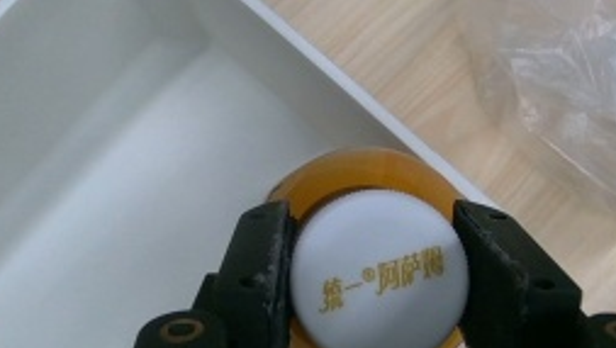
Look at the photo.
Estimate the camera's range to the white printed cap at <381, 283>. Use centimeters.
approx. 8.9 centimeters
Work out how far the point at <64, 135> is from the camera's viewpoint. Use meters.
approx. 0.260 meters
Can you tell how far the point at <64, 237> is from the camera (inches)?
approx. 10.2 inches
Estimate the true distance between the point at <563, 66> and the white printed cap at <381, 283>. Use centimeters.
approx. 16.7 centimeters
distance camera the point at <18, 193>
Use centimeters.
approx. 25.9 centimeters
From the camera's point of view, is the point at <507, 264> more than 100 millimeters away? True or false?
false
